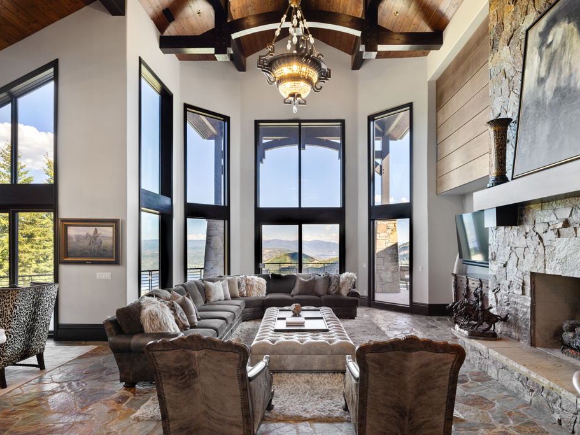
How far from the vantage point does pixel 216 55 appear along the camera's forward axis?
22.8 feet

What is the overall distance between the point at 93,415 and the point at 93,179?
366cm

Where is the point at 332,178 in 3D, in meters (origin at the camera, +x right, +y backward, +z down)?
(1.11, -9.10, -1.02)

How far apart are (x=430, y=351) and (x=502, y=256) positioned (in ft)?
9.51

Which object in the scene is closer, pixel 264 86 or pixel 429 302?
pixel 429 302

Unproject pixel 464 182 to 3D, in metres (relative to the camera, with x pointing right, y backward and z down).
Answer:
(3.06, -6.11, -0.61)

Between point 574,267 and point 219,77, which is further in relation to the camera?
point 219,77

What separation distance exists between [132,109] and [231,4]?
328cm

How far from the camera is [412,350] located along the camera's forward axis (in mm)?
2071

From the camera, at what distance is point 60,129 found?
18.8 feet

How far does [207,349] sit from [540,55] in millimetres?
4179

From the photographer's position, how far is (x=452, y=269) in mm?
7401

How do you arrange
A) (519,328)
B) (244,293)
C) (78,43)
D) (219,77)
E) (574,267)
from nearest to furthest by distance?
(574,267) < (519,328) < (78,43) < (244,293) < (219,77)

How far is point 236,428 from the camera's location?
2291 millimetres

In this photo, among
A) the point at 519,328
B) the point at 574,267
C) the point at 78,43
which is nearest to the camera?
the point at 574,267

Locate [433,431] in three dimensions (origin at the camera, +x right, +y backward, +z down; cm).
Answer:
(91, -221, 136)

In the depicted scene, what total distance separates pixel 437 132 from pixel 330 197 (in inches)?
117

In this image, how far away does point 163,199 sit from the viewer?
283 inches

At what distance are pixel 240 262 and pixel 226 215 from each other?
1.25 meters

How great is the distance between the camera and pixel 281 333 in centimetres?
453

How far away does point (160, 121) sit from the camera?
7.52 metres

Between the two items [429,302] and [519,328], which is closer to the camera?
[519,328]

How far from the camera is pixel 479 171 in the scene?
5.62m
